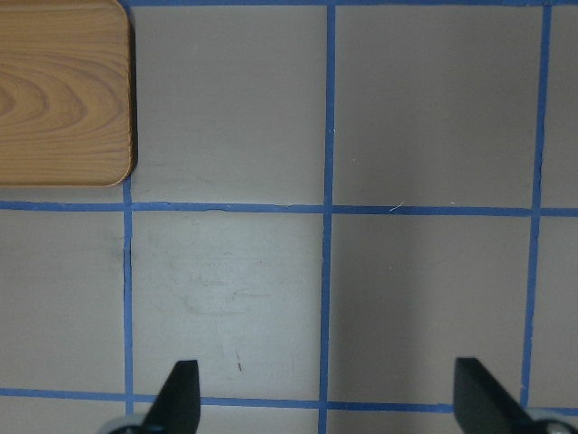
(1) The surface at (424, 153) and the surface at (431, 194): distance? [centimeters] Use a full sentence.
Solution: The distance from the surface at (424, 153) to the surface at (431, 194) is 4.9 centimeters.
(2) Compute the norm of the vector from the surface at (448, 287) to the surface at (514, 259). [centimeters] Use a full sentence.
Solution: The 3D distance between the surface at (448, 287) and the surface at (514, 259) comes to 8.3 centimeters.
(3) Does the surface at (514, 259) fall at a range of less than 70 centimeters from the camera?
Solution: Yep.
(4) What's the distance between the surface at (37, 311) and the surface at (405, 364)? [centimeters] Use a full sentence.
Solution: The Euclidean distance from the surface at (37, 311) to the surface at (405, 364) measures 46.1 centimeters.
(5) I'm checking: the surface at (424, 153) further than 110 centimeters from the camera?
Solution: Nope.
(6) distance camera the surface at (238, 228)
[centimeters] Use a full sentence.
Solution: The surface at (238, 228) appears at a camera distance of 50.5 centimeters.
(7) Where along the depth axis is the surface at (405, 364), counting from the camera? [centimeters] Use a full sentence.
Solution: The camera sees the surface at (405, 364) at a depth of 50.7 centimeters.
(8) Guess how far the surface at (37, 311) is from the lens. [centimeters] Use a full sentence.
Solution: The surface at (37, 311) lies at roughly 52.2 centimeters from the camera.
